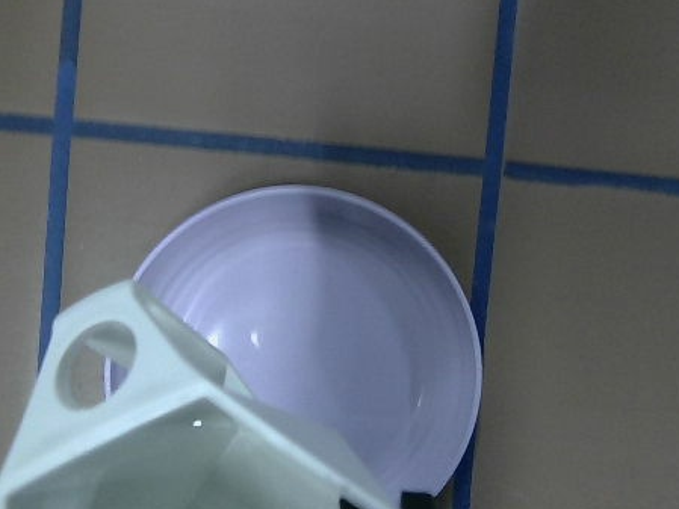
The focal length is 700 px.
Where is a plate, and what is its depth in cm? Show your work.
Location: (334, 310)
Edges: (197, 213), (475, 414)
Span in pixels = √((475 − 197)² + (414 − 213)²) = 343 px
Real span ≈ 18.2 cm
Distance from the camera = focal length × real span ÷ span in pixels = 700 × 18.2 ÷ 343 = 37.1 cm
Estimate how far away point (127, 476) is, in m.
0.176
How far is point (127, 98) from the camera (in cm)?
38.3
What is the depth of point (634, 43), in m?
0.395
